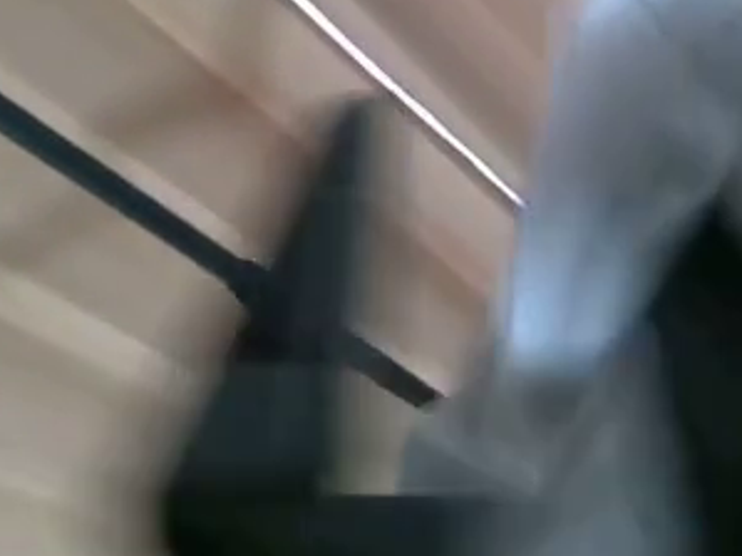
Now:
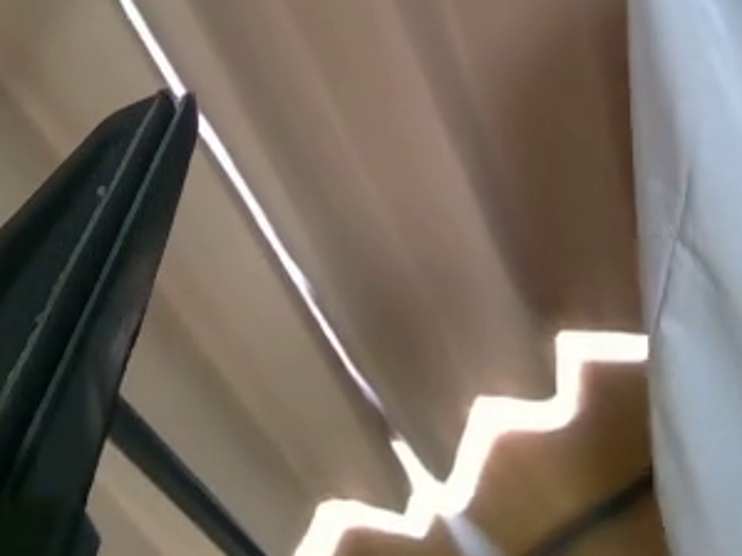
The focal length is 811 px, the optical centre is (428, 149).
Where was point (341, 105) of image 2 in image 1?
[526, 48]
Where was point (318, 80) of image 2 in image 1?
[499, 31]
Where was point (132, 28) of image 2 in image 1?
[326, 34]
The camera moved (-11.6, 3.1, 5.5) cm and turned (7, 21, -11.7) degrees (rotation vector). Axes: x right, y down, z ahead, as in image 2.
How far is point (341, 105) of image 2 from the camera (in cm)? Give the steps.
In image 1: (526, 48)
Lens distortion: small
With the camera's turn undone = (526, 48) rotated by (-7, -21, 11.7) degrees = (235, 138)
Disparity in x = 235 - 341 = -106 px
Pixels from centre = 235 - 428 = -193 px
Depth = (focal length * move right - pixels from centre * move ahead) / disparity = (811 * (-11.6) - (-193) * 5.5) / (-106) = (-9407.6 - (-1061.5)) / (-106) = -8346.1 / (-106) = 78.7 cm
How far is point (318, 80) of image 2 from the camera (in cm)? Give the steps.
In image 1: (499, 31)
Lens distortion: small
With the camera's turn undone = (499, 31) rotated by (-7, -21, 11.7) degrees = (211, 115)
Disparity in x = 211 - 318 = -107 px
Pixels from centre = 211 - 428 = -217 px
Depth = (focal length * move right - pixels from centre * move ahead) / disparity = (811 * (-11.6) - (-217) * 5.5) / (-107) = (-9407.6 - (-1193.5)) / (-107) = -8214.1 / (-107) = 76.8 cm
